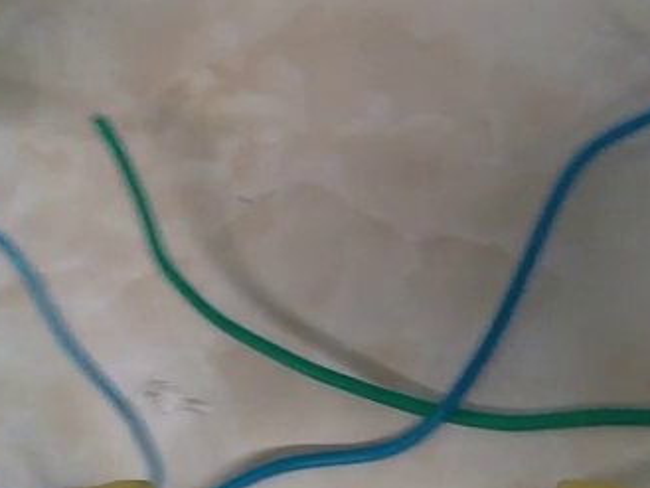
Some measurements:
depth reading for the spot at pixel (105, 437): 17.7 cm.
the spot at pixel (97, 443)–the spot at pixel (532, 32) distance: 12.9 cm.
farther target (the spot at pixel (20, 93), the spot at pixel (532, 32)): The spot at pixel (20, 93).
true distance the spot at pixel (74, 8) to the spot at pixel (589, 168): 12.7 cm.
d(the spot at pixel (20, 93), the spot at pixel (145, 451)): 9.2 cm.
